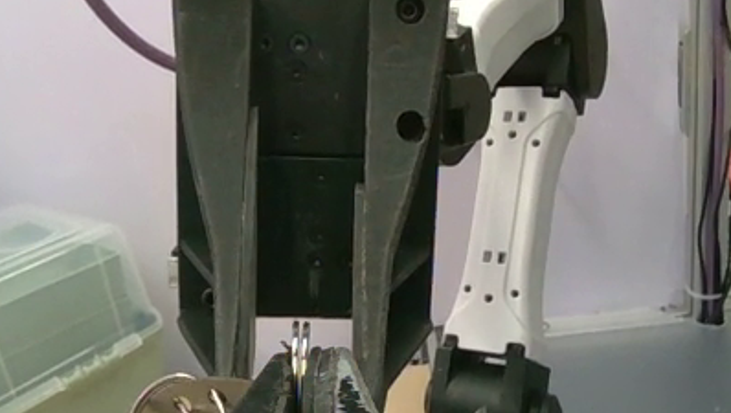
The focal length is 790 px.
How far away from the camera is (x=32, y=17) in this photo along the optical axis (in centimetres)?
76.5

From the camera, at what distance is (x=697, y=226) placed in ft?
2.639

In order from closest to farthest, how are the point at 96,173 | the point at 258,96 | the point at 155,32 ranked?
the point at 258,96, the point at 155,32, the point at 96,173

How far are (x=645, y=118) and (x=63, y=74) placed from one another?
22.85 inches

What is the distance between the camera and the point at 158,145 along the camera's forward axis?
80.6 centimetres

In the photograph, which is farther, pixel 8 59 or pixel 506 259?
pixel 8 59

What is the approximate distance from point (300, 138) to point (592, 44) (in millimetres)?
390

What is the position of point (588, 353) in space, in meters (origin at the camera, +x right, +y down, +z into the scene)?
(0.226, 0.149, 0.797)

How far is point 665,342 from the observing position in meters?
0.803

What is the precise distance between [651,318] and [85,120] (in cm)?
62.8

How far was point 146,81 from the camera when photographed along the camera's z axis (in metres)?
0.784

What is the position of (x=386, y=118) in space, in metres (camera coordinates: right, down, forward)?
(0.005, -0.023, 0.209)

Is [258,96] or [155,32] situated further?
[155,32]

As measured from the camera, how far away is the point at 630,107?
786 millimetres

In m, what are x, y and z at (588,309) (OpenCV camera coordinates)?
(0.243, 0.113, 0.862)

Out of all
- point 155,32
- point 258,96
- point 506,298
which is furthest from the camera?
point 155,32

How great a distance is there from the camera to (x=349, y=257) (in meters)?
0.236

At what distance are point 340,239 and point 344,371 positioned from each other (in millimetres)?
95

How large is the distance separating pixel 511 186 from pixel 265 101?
13.71 inches

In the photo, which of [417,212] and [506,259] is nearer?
[417,212]

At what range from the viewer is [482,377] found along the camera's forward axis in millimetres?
532

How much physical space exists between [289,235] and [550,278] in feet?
2.161

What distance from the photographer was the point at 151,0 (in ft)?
2.484
